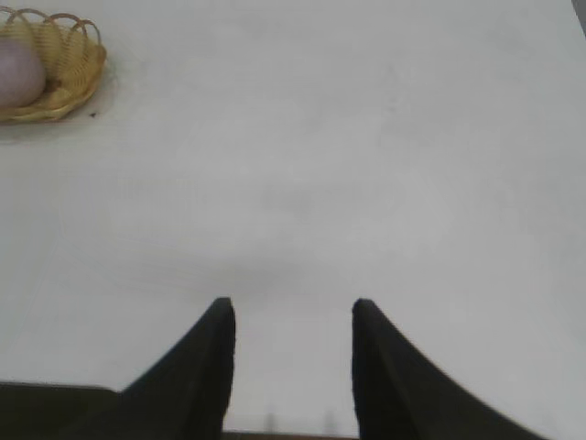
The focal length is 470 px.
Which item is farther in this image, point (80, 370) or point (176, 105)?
point (176, 105)

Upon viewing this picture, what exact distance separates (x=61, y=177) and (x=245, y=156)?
144 millimetres

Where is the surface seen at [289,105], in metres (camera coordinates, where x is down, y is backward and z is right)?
(-0.093, -0.418, -0.005)

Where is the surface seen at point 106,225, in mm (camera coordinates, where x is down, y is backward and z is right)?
(12, -351, -141)

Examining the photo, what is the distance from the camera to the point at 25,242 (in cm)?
34.2

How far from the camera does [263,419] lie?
0.942 ft

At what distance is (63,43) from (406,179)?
328 millimetres

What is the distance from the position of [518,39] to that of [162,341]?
437mm

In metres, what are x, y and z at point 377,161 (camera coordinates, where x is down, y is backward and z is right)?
(-0.040, -0.390, 0.068)

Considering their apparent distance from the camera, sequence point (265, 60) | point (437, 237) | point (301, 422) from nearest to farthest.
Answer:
point (301, 422)
point (437, 237)
point (265, 60)

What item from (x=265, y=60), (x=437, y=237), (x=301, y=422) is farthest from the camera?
(x=265, y=60)

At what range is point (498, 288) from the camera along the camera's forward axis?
33.5cm

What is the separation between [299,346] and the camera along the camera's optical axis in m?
0.310

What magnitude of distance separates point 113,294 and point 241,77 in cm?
22.4

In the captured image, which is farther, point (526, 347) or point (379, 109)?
point (379, 109)

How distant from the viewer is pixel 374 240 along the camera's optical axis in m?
0.351

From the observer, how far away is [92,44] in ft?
1.408

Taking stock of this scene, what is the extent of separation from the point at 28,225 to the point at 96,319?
3.73 inches

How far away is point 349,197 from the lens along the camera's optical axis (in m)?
0.371

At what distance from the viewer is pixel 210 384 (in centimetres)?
9.0

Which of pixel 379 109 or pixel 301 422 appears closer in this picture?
pixel 301 422

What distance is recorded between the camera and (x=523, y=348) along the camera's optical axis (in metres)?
0.314

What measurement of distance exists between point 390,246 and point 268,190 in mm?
104
